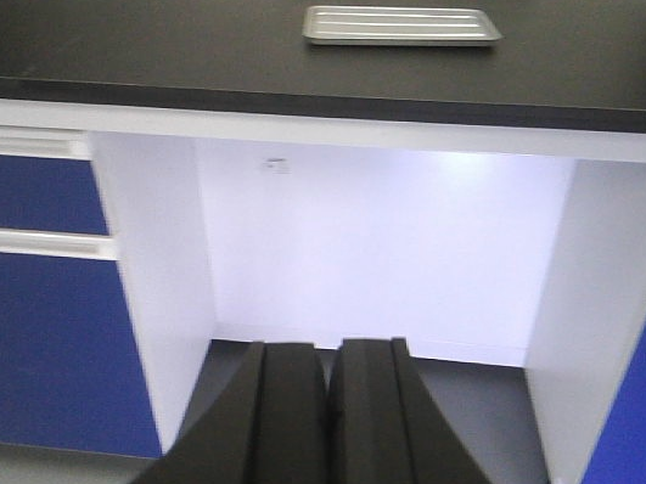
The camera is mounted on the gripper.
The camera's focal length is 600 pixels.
[INFO] the spot at pixel <414, 416> depth from viewpoint: 9 cm
[INFO] the spot at pixel <461, 20> depth from viewpoint: 80 cm
[INFO] the spot at pixel <528, 235> depth from viewpoint: 113 cm
[INFO] the spot at pixel <11, 480> depth from viewpoint: 105 cm
[INFO] the spot at pixel <523, 204> depth from viewpoint: 109 cm
[INFO] the spot at pixel <397, 315> depth from viewpoint: 127 cm
